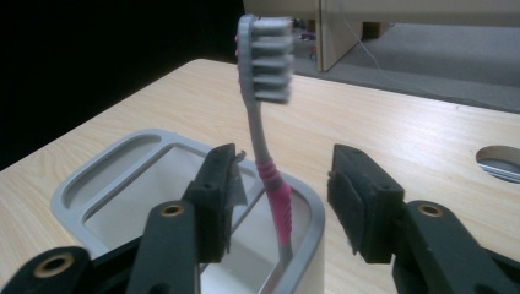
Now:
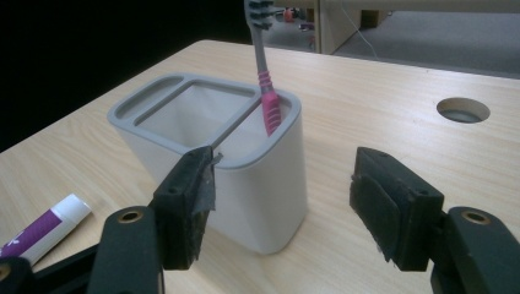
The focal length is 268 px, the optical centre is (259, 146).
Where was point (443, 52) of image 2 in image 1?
[447, 64]
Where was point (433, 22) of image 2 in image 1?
[436, 34]
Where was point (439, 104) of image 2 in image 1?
[478, 152]
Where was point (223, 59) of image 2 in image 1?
[220, 83]
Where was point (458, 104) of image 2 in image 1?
[498, 153]
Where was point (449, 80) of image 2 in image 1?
[484, 120]
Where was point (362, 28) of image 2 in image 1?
[364, 39]
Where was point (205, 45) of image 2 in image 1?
[200, 66]
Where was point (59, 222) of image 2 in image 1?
out of view
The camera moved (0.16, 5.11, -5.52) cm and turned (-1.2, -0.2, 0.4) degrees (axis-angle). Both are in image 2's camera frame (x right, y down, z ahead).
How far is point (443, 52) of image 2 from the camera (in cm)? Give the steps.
Same point in image 1: (447, 64)
Lens distortion: small
Without the rotation = (447, 64) rotated by (1.2, 0.2, -0.4) degrees = (449, 56)
Parallax in x = 449 - 443 = 6 px, too small to triangulate
Estimated depth ~ 165.3 cm
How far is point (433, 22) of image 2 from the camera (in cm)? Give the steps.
Same point in image 1: (436, 34)
Lens distortion: small
Without the rotation = (436, 34) rotated by (1.2, 0.2, -0.4) degrees = (438, 26)
Parallax in x = 438 - 433 = 5 px, too small to triangulate
Estimated depth ~ 197.1 cm
